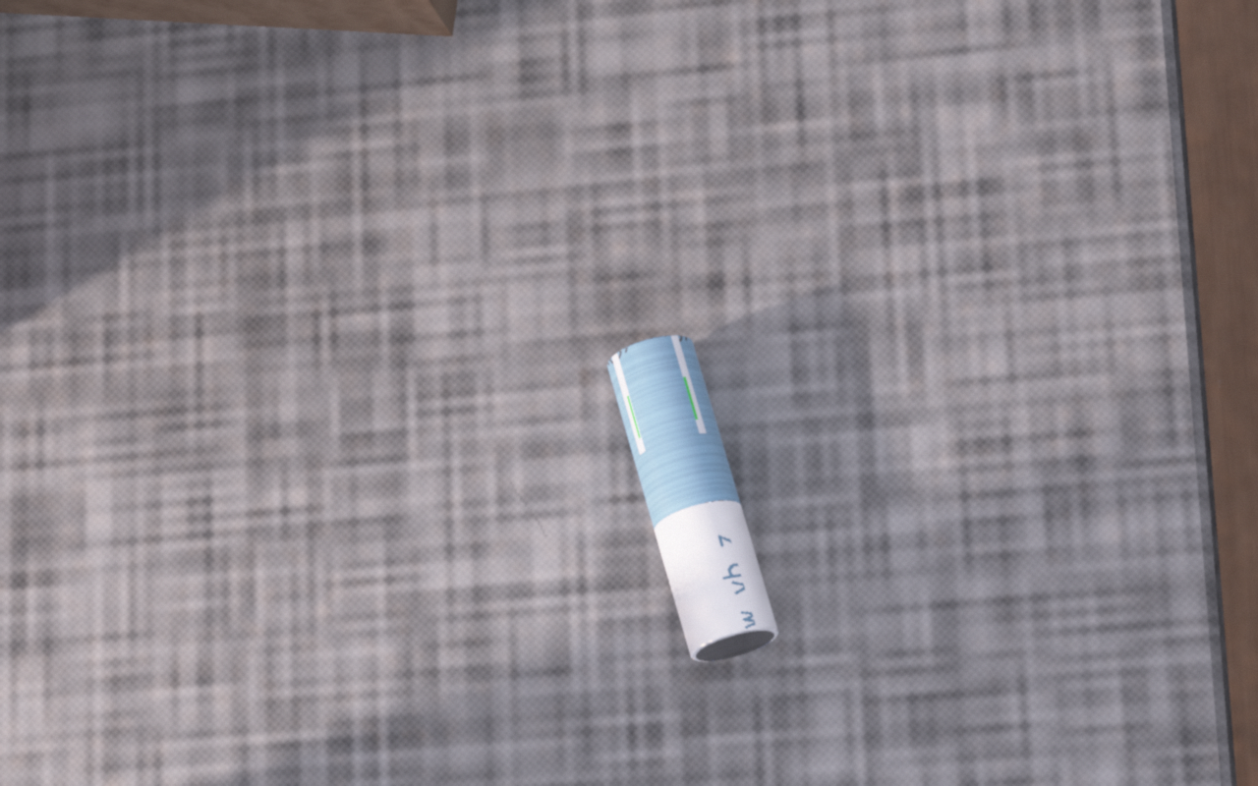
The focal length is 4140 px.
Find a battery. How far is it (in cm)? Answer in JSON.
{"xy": [692, 498], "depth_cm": 83.3}
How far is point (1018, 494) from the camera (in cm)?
83.9
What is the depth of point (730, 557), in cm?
82.9
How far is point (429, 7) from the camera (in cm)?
87.5
